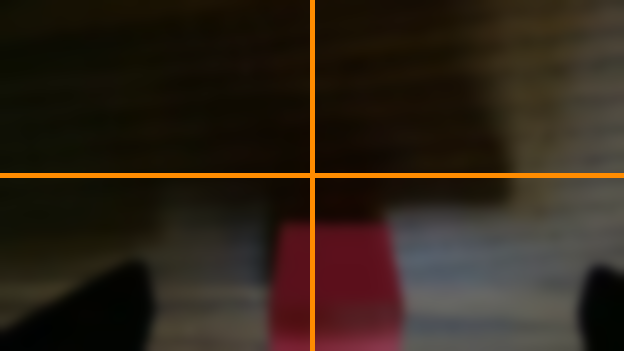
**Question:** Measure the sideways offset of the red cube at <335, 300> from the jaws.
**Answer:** Left: 0.2 in.

